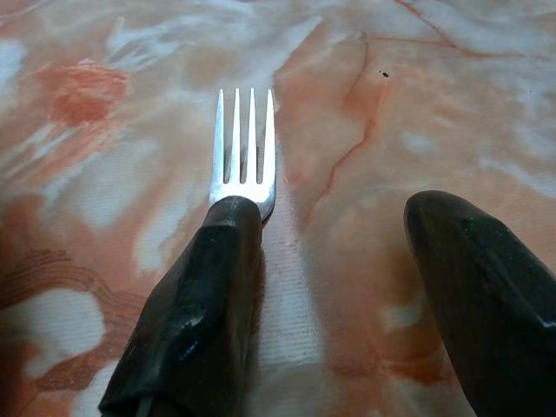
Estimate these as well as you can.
The distance from the camera to the surface at 42,258 is 11.5 centimeters.
The distance from the camera to the surface at 539,112 is 15.2 centimeters.
The distance from the camera to the surface at 56,383 is 9.5 centimeters.
The distance from the camera to the surface at 362,332 is 10.0 centimeters.
The distance from the camera to the surface at 158,142 is 13.9 centimeters.
The distance from the camera to the surface at 58,251 is 11.6 centimeters.
